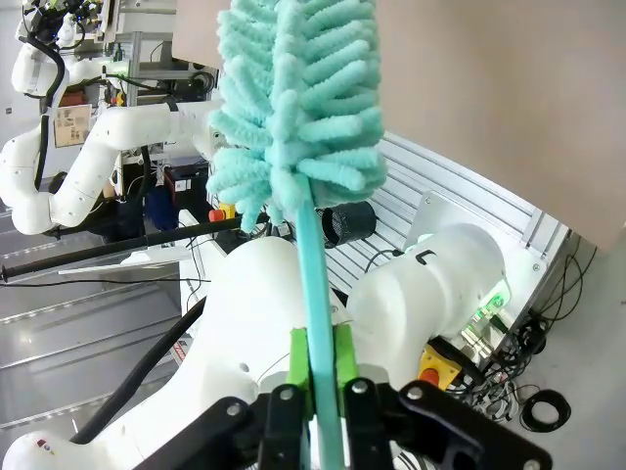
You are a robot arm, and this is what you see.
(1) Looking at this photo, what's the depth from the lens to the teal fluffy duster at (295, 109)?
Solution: 0.115 metres.
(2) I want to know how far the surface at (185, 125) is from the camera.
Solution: 0.874 metres.
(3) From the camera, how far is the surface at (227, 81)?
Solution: 0.125 metres.
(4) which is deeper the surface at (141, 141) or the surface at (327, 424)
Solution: The surface at (141, 141).
